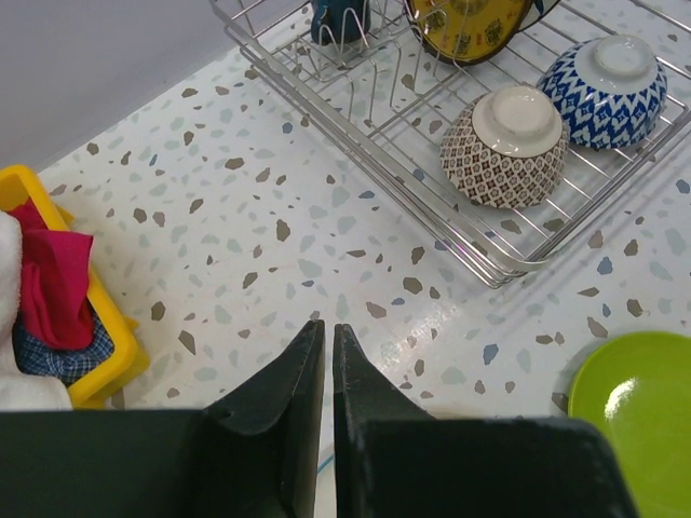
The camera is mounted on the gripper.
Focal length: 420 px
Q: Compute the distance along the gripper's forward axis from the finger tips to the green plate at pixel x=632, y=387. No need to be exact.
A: Something like 65mm.
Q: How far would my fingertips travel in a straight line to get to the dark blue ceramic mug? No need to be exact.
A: Estimated at 413mm.
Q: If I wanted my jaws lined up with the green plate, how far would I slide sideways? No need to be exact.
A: Looks like 233mm to the right.
